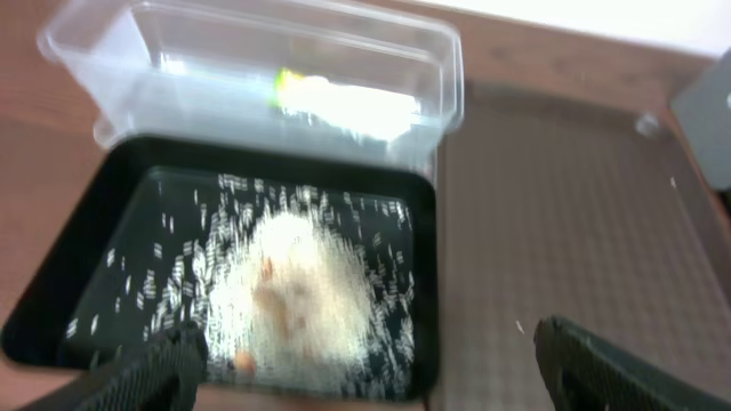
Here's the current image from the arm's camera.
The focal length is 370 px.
For alignment with the black tray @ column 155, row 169, the direction of travel is left.
For the fingertips to be even with the black tray, the arm must advance 24.2 cm.
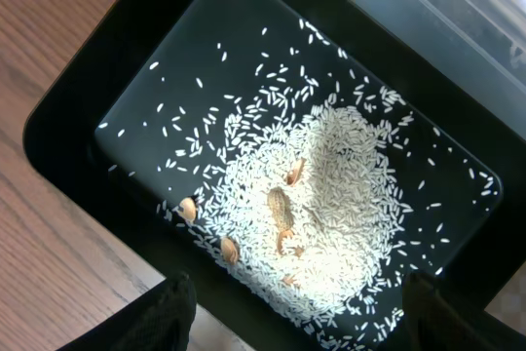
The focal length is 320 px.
For alignment with the black tray @ column 62, row 150, the direction of travel is left.
For the fingertips to be even with the black tray @ column 62, row 150, the arm must advance 11.6 cm.
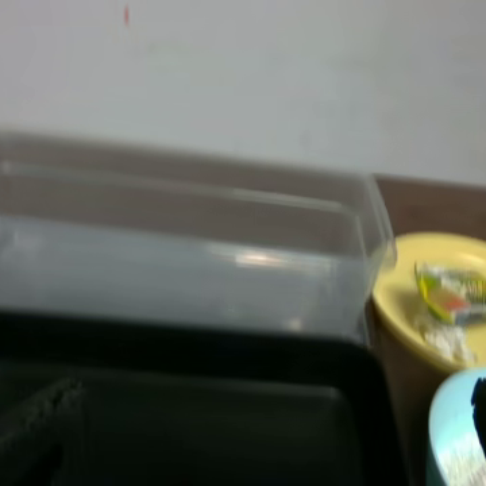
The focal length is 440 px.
For alignment with the black tray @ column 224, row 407, the direction of travel is left.
For the fingertips to be even with the black tray, the arm must advance 12.9 cm.
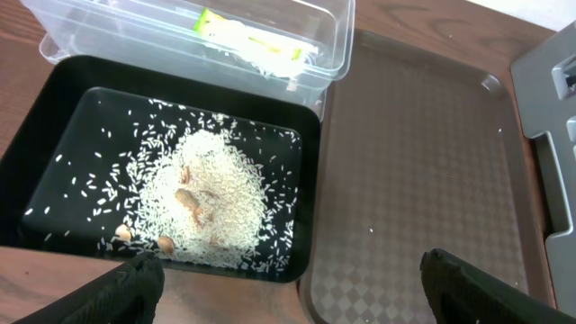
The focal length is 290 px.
For alignment with the black tray @ column 88, row 80, the direction of travel is left.
For the fingertips to be even with the black tray @ column 88, row 80, the arm must advance 24.5 cm.
